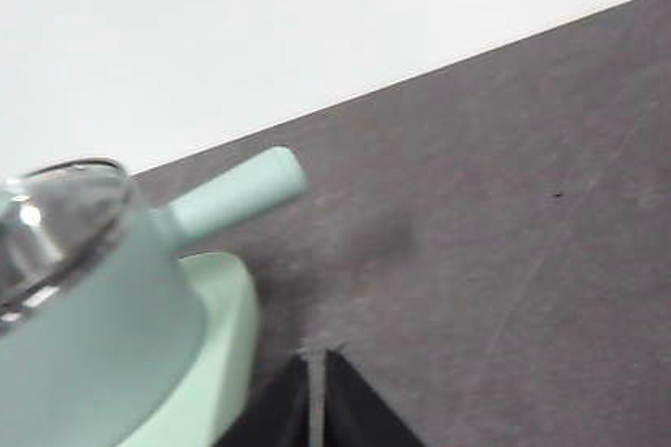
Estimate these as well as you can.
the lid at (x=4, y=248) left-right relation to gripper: left
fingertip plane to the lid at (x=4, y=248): 20.0 cm
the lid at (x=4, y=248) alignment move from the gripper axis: left: 14.2 cm / down: 6.7 cm
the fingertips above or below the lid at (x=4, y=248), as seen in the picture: below
